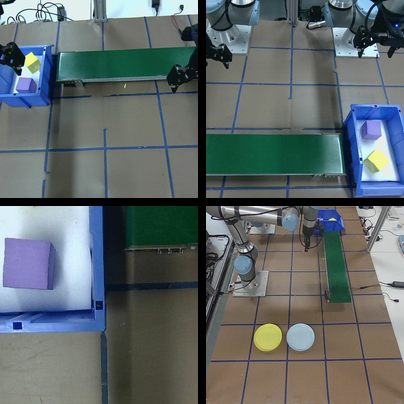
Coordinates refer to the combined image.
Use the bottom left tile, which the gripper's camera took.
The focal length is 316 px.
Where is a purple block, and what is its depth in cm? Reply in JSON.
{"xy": [29, 263], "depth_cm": 40.9}
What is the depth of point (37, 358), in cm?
51.7
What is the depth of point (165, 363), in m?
0.507
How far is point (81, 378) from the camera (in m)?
0.518
